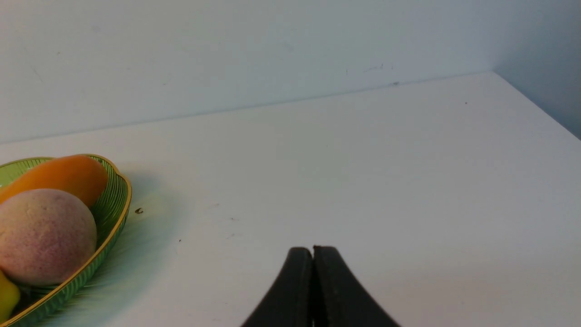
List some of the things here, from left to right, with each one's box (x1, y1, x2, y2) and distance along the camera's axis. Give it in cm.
green basket: [0, 154, 132, 327]; 39.2 cm
yellow fruit: [0, 271, 20, 323]; 29.8 cm
reddish round fruit: [0, 189, 97, 286]; 30.9 cm

